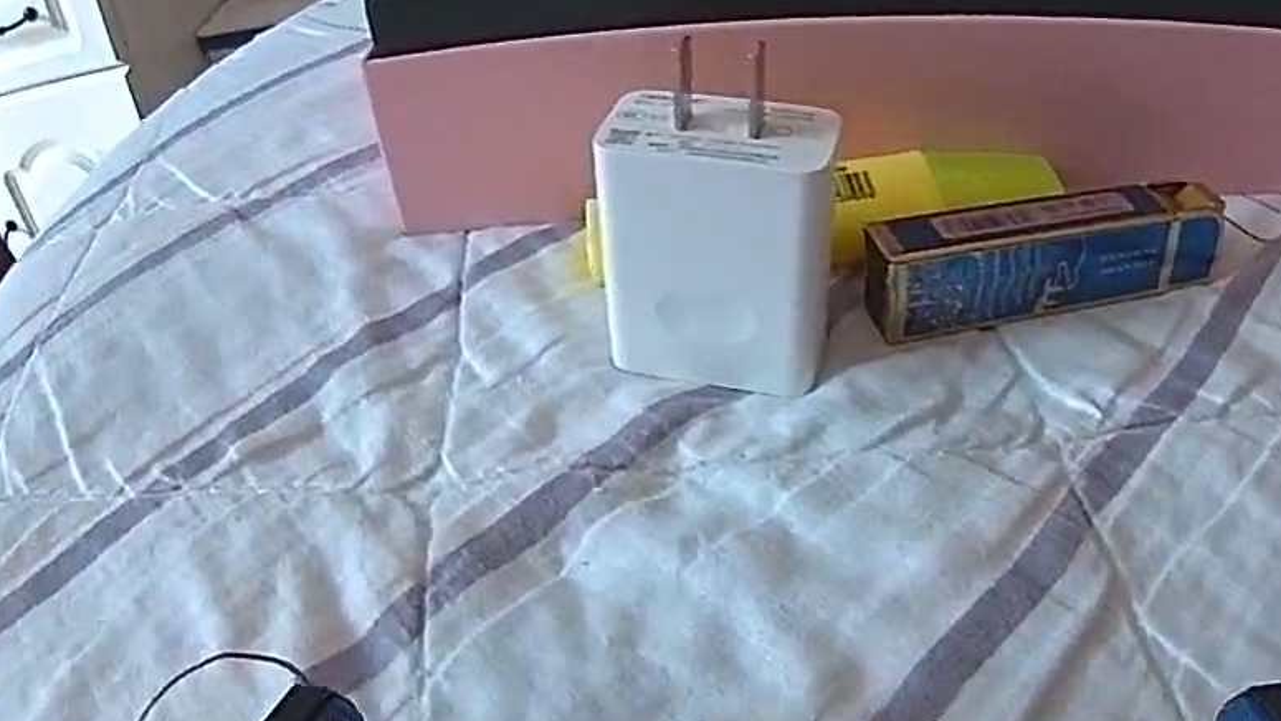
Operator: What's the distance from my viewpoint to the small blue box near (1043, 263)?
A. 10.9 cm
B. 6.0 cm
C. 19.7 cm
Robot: C
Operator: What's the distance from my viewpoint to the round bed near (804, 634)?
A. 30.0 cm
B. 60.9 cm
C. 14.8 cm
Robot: C
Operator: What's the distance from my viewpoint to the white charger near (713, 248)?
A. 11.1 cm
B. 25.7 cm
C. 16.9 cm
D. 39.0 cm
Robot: C
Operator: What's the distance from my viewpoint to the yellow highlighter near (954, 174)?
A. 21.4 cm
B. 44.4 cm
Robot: A
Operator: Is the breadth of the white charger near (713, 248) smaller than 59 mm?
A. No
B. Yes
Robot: B
